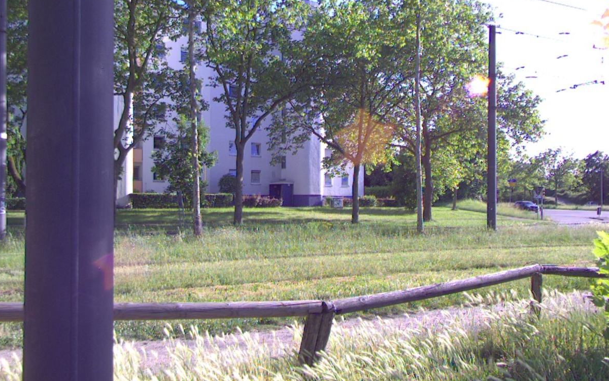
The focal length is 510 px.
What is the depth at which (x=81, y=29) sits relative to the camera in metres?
1.80

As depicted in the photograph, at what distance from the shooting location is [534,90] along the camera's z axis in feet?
108

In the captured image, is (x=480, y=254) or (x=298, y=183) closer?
(x=480, y=254)

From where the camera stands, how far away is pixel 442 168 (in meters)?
42.4

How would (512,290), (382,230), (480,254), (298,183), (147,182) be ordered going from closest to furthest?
(512,290)
(480,254)
(382,230)
(147,182)
(298,183)

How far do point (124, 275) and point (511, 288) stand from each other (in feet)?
19.5

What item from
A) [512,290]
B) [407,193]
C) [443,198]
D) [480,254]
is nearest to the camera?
[512,290]

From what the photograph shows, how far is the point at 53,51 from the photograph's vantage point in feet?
5.72

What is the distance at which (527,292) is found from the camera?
307 inches

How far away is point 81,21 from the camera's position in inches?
71.1

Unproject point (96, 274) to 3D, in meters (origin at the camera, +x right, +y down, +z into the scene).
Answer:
(-3.23, 1.25, 7.66)

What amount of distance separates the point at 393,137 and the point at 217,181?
1857 cm

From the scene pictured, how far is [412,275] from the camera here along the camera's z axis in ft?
29.0

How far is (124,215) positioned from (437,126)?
72.1 feet

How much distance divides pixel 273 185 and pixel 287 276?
46.0 meters

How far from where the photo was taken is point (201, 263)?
32.7 ft

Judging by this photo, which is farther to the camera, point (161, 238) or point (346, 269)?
point (161, 238)

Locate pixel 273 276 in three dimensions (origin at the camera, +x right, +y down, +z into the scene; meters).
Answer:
(-0.53, 1.41, 8.61)

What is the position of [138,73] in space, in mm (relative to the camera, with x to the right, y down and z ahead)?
(-6934, -4673, 20695)

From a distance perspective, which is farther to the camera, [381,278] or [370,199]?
[370,199]

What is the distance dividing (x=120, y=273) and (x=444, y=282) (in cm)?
504

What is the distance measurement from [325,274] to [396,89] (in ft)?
78.1

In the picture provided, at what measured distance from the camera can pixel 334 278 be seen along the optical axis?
8.29m
